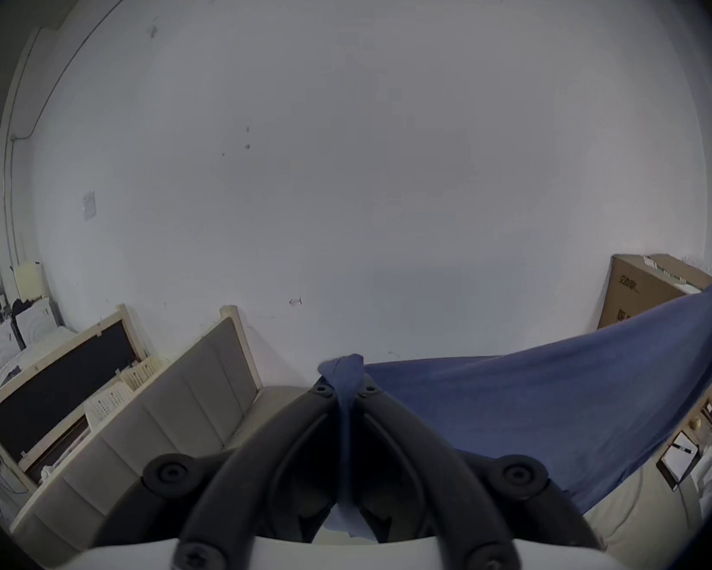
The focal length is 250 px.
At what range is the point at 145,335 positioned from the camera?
3.505ft

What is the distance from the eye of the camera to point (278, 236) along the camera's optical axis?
2.490 ft

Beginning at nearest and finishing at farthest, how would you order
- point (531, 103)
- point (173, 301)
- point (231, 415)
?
point (531, 103), point (231, 415), point (173, 301)

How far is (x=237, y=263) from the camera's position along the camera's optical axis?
2.673 feet

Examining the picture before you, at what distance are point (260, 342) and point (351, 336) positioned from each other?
14.85 inches

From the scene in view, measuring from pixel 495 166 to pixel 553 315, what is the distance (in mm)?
579

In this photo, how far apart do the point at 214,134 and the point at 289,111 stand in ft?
0.969

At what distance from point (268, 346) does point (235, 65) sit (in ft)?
3.533

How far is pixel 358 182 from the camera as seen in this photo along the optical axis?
66.9 centimetres

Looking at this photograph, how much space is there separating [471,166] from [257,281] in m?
0.790

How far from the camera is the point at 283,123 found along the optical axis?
0.624 m

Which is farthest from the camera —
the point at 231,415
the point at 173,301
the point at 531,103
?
the point at 173,301

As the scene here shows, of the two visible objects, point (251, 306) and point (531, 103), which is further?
point (251, 306)

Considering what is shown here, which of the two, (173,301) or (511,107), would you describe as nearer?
(511,107)

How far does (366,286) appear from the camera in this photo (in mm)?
782

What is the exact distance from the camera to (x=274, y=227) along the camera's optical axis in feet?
2.459

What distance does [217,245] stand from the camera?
79.9 cm

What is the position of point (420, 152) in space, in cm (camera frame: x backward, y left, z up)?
(-61.3, -18.5, 37.0)

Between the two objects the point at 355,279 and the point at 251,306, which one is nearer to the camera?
the point at 355,279

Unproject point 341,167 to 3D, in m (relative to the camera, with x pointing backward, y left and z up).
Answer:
(-0.659, 0.039, 0.341)

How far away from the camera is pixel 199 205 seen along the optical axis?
0.753 metres

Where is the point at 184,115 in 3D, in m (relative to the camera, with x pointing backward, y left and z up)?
(-0.628, 0.652, 0.637)

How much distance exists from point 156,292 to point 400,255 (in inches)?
44.35
